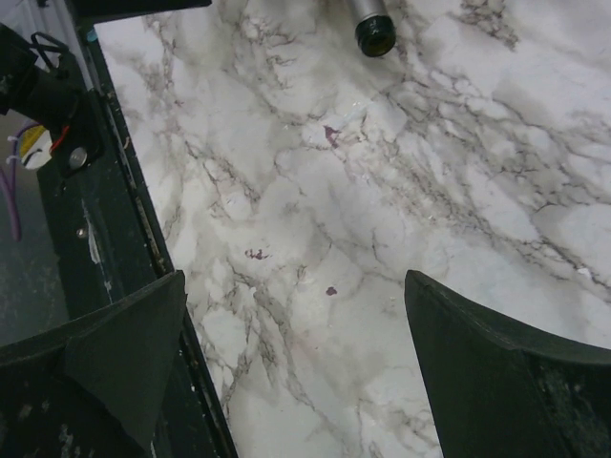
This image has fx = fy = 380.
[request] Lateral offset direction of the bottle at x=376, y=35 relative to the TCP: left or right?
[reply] right
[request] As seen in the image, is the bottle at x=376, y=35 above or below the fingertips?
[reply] above
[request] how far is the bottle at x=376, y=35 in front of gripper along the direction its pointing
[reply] 19 centimeters
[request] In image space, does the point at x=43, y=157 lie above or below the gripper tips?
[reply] above
